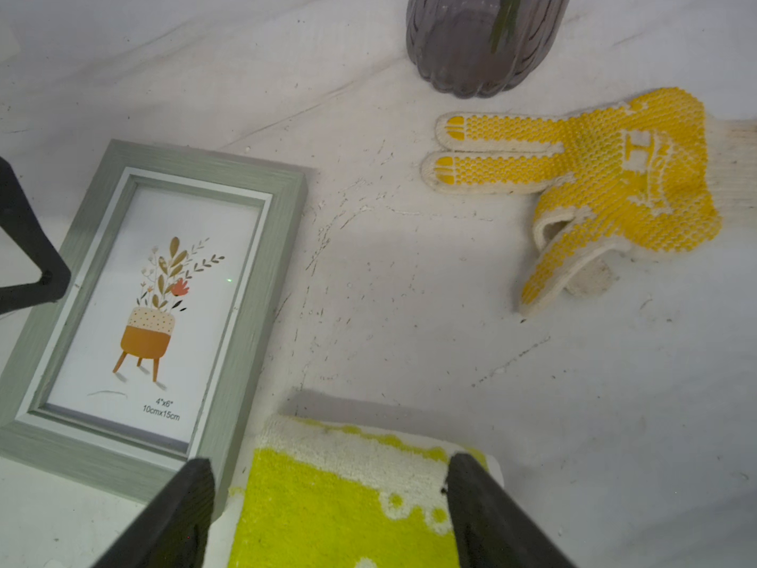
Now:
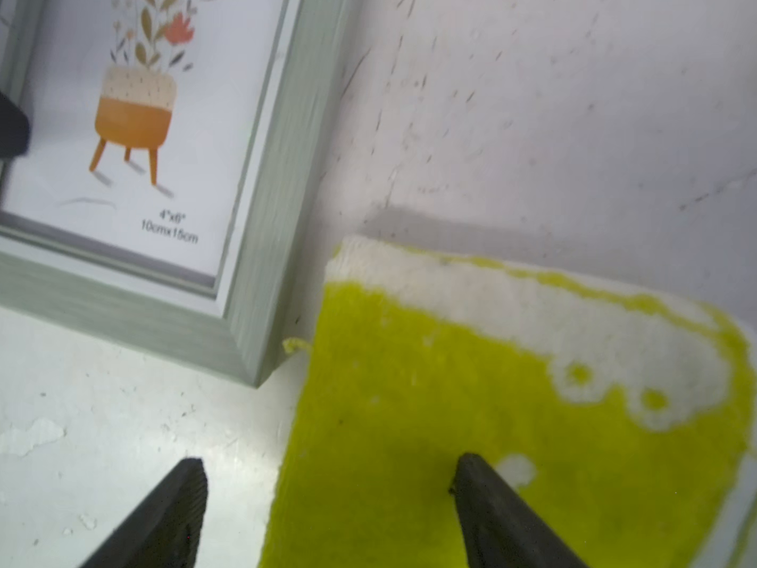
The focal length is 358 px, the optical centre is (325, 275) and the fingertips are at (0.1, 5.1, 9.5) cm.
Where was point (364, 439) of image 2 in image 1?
[274, 556]
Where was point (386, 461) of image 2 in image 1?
out of view
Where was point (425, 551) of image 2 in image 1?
out of view
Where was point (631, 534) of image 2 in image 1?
out of view
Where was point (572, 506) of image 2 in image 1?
out of view
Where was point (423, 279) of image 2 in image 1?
[310, 443]
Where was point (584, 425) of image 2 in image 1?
[401, 535]
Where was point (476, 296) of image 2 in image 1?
[340, 453]
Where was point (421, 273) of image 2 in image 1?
[309, 439]
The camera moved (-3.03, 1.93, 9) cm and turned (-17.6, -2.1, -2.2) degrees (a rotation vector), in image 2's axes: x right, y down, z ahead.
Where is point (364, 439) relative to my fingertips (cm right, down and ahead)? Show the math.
Match in image 1: (274, 556)
Lens distortion: small
Without the rotation = (274, 556) rotated by (17.6, 2.1, 2.2) degrees = (287, 407)
Shift in x = 287 - 364 = -77 px
Pixels from centre = 287 - 325 = -38 px
Depth = (focal length · move right - pixels from centre · move ahead) / shift = (358 · (-3.03) - (-38) · 9) / (-77) = (-1084.74 - (-342)) / (-77) = -742.74 / (-77) = 9.6 cm
Right of the camera ≈ 1.0 cm
Down from the camera ≈ 4.1 cm
From the fingertips = (right, down, depth) - fingertips = (1.0, 4.1, 9.6) - (0.1, 5.1, 9.5) = (0.9, -1.0, 0.1) cm
Between the fingers? maybe
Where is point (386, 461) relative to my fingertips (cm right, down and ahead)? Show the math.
Match in image 1: out of view, so can't triangulate
Depth by eye ≈ 9.9 cm
Right of the camera ≈ 1.7 cm
Down from the camera ≈ 4.8 cm
From the fingertips = (right, down, depth) - fingertips = (1.7, 4.8, 9.9) - (0.1, 5.1, 9.5) = (1.6, -0.3, 0.4) cm
Between the fingers? yes
